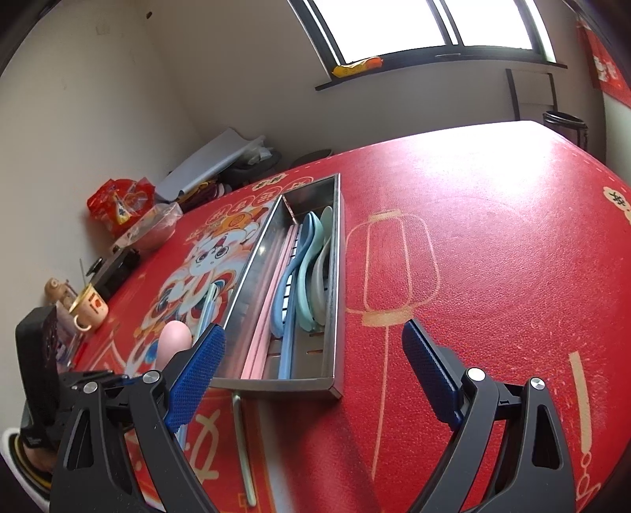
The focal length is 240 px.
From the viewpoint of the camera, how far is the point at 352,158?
47.7 centimetres

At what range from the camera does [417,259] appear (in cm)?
20.2

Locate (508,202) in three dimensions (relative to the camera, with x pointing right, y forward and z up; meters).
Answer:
(0.217, 0.198, 0.066)

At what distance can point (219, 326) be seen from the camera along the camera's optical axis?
10.9 cm

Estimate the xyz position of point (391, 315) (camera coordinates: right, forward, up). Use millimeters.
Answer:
(60, 172, -40)

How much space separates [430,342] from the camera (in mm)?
87

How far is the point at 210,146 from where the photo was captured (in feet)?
3.678

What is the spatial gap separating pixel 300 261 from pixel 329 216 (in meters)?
0.062

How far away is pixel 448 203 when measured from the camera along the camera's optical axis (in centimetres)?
24.1

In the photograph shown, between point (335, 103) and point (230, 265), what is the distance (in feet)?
3.545

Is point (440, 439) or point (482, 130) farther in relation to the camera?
point (482, 130)

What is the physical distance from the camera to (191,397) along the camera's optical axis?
75 mm

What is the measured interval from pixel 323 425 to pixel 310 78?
1.316 meters

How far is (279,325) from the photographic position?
191 mm

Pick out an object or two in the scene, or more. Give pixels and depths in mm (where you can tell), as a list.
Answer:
- mug (91, 310)
- red snack bag (118, 201): 667 mm
- pink spoon (174, 339): 218 mm

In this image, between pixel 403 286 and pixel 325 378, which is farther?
pixel 403 286

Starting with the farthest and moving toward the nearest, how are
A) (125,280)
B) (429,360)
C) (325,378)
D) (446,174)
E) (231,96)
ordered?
(231,96)
(125,280)
(446,174)
(325,378)
(429,360)

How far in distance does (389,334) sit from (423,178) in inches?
9.53
